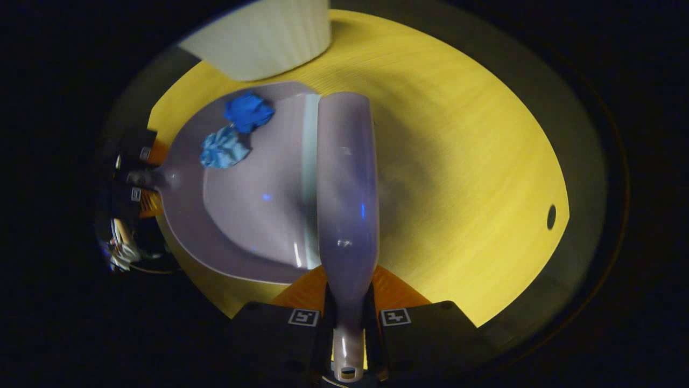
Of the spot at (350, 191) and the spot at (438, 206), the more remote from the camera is the spot at (438, 206).
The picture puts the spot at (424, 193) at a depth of 18.7 cm.
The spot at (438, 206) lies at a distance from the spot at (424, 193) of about 2.8 cm.
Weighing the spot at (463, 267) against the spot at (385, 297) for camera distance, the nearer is the spot at (385, 297).
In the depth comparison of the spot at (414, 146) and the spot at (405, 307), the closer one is the spot at (405, 307).
